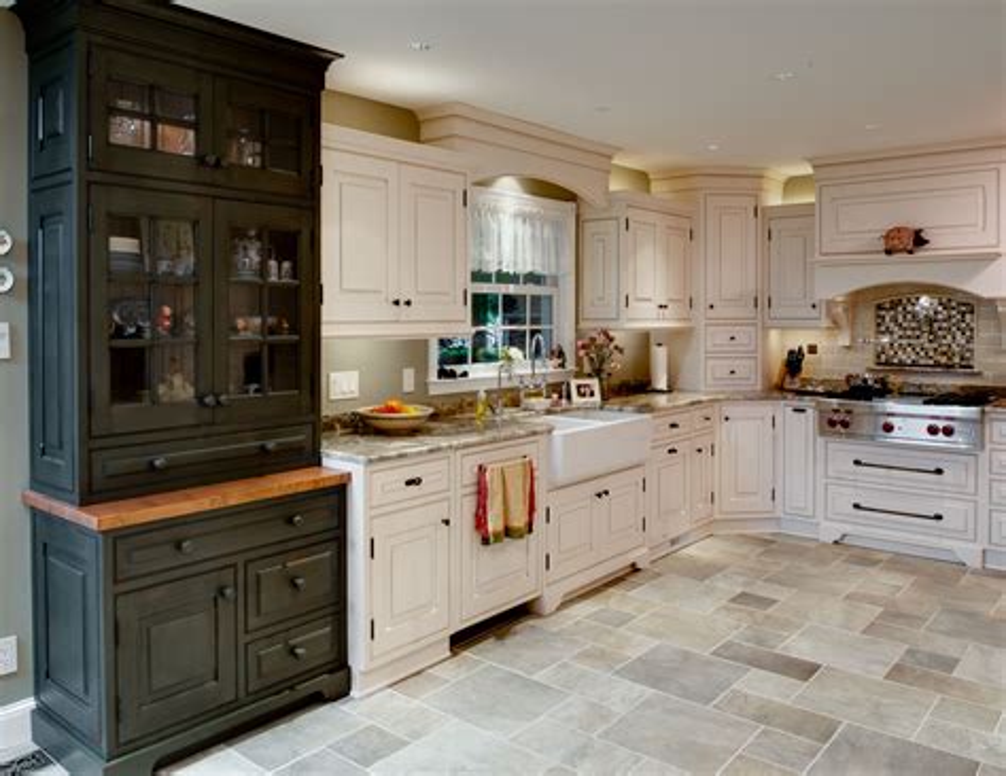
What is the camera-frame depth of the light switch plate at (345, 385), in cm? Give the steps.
Edge pixels: (327, 385), (359, 385)
Actual size across the line of sight ~ 15.0 cm
Size in the image = 359 - 327 = 32 px
Focal length ~ 860 px
Depth = focal length * actual size / size in the image = 860 * 15.0 / 32 = 403.1 cm
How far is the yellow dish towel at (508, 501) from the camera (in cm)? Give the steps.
Edge pixels: (501, 461), (501, 542)
Actual size across the line of sight ~ 37.2 cm
Size in the image = 542 - 461 = 81 px
Depth = focal length * actual size / size in the image = 860 * 37.2 / 81 = 395.0 cm
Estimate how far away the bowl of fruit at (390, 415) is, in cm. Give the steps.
Edge pixels: (355, 414), (432, 414)
Actual size across the line of sight ~ 35.2 cm
Size in the image = 432 - 355 = 77 px
Depth = focal length * actual size / size in the image = 860 * 35.2 / 77 = 393.1 cm
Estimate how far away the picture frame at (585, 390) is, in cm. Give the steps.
Edge pixels: (569, 392), (601, 392)
Actual size across the line of sight ~ 19.3 cm
Size in the image = 601 - 569 = 32 px
Depth = focal length * actual size / size in the image = 860 * 19.3 / 32 = 518.7 cm
